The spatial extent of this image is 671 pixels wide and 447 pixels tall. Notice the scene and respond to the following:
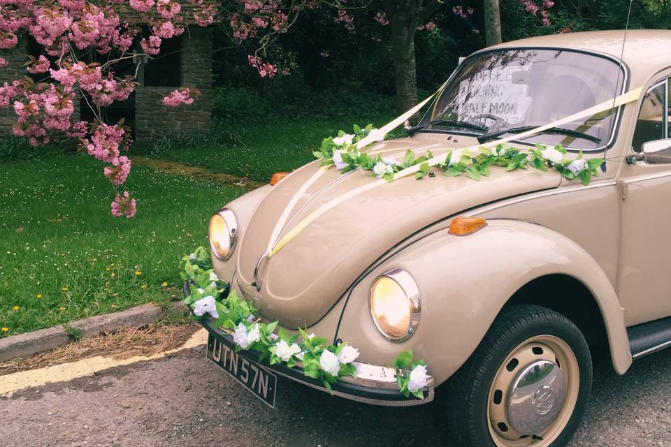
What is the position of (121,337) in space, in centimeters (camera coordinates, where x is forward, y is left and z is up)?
(462, 142, -76)

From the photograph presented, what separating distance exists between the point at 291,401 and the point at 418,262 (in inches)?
52.1

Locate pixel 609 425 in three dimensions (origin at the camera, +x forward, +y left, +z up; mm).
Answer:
(3510, -1384, -1021)

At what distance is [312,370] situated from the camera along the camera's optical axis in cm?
279

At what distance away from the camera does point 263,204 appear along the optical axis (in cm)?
371

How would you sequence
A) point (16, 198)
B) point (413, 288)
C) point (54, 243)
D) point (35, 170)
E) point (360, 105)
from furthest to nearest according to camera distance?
point (360, 105), point (35, 170), point (16, 198), point (54, 243), point (413, 288)

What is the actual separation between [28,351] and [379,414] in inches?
90.3

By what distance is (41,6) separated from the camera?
7074mm

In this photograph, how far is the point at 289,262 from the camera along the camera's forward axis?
3166 millimetres

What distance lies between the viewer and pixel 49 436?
135 inches

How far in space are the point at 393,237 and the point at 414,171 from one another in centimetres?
51

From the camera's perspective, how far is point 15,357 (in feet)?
14.2

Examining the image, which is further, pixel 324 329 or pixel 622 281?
pixel 622 281

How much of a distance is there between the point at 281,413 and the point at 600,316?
1.66 m

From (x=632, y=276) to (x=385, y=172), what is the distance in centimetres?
138

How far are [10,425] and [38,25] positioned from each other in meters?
4.87

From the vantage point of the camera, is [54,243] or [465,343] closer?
[465,343]

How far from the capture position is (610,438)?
11.1 ft

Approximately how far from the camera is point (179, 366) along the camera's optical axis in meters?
4.19

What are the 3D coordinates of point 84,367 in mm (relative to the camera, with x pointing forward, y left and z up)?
(4184, 1506, -868)

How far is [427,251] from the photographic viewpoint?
2.89 m

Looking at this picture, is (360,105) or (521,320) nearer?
(521,320)

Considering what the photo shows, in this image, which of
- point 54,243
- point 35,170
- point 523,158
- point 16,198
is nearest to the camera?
point 523,158
